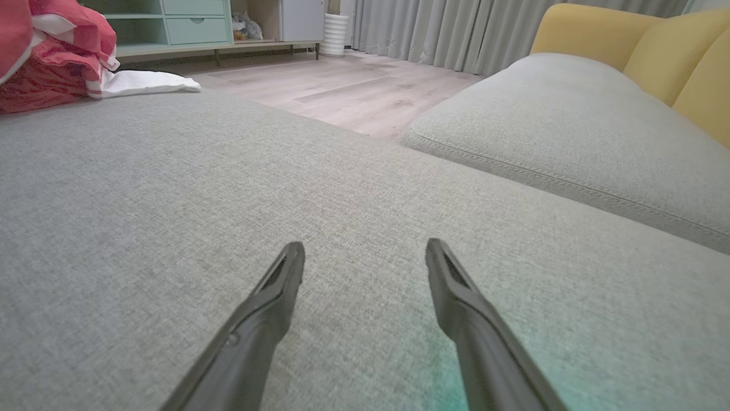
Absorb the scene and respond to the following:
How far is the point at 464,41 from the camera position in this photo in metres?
3.22

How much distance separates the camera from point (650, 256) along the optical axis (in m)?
0.16

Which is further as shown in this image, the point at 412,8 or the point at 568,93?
the point at 412,8

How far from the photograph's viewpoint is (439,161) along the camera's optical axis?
25.4 cm

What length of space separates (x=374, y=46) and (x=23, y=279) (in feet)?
13.32

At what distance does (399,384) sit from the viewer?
3.26 inches

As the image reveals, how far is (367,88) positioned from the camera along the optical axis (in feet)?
7.08

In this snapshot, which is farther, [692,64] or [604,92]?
[692,64]

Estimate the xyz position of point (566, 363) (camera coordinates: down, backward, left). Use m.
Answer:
(0.051, -0.094, -0.066)

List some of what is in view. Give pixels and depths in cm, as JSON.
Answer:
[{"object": "garment", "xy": [30, 42], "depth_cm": 23.8}, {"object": "yellow backrest", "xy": [671, 42], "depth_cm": 126.7}]

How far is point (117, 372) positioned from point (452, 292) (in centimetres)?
9.6

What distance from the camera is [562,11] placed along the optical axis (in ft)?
6.92

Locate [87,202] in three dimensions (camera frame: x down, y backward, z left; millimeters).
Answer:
(-2, -142, 136)

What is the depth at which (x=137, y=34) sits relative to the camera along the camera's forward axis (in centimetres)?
183.1

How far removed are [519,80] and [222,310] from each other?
0.85 m

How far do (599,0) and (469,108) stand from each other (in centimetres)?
321.1

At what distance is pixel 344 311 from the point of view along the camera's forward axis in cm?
10.2

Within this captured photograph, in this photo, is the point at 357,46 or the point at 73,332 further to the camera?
the point at 357,46
